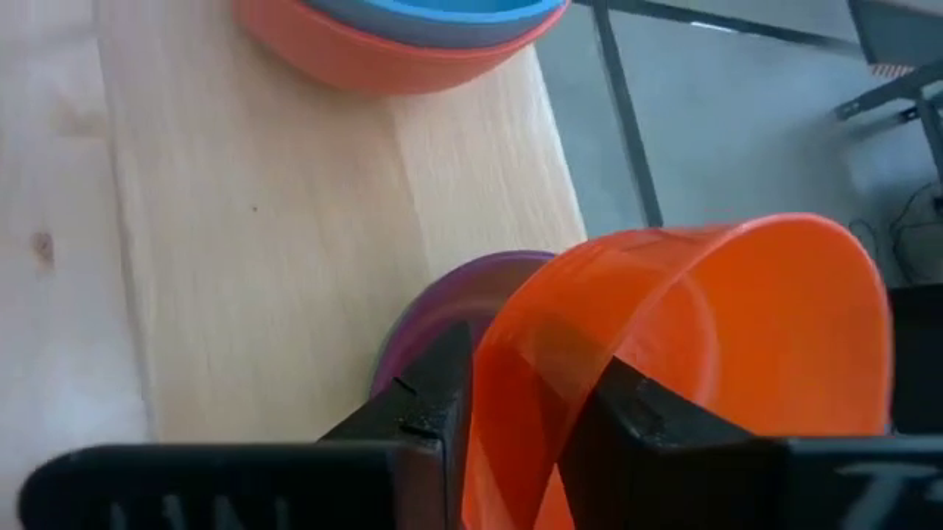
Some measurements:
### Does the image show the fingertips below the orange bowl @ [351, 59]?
yes

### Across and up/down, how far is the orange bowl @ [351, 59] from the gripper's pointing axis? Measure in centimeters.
left 4.8, up 6.3

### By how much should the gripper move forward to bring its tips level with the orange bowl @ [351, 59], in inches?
2.9

